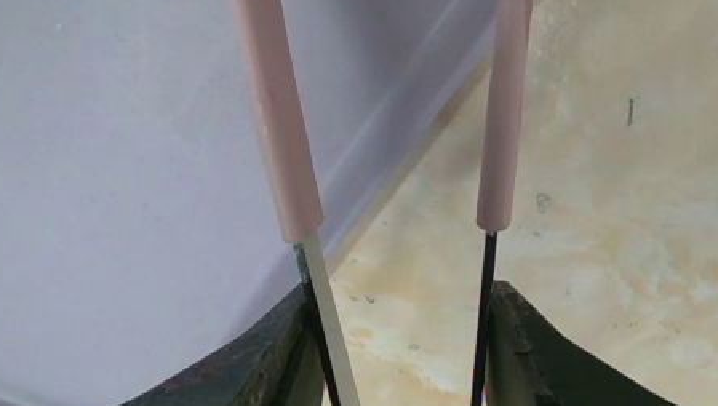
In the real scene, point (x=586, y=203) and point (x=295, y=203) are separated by 7 cm, point to point.
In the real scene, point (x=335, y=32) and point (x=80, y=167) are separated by 7 cm, point to point.
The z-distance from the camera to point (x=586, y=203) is 18 cm.
